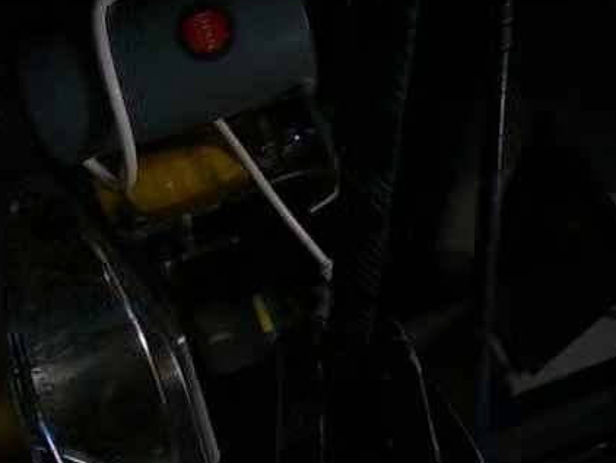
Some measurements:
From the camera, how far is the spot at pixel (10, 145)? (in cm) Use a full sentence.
The estimated depth of the spot at pixel (10, 145) from the camera is 38.4 centimetres.
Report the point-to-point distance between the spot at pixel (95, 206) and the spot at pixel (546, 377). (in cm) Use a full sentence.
The spot at pixel (95, 206) and the spot at pixel (546, 377) are 77.8 centimetres apart.
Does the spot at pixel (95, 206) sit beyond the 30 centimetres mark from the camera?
Yes
